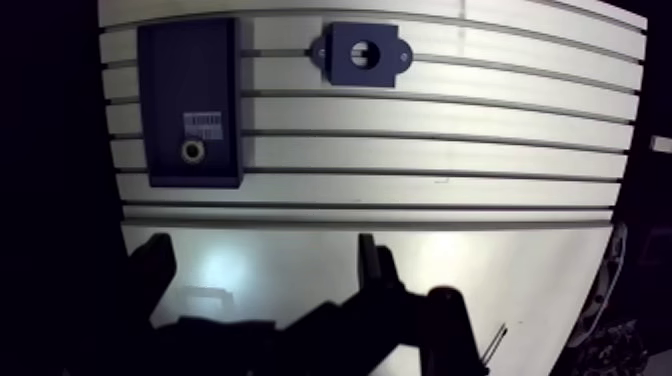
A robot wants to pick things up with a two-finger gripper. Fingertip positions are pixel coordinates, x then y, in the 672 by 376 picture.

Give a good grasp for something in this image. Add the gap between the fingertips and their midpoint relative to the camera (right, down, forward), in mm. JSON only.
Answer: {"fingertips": [[362, 90], [363, 17]], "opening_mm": 90, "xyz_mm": [37, -170, 428]}

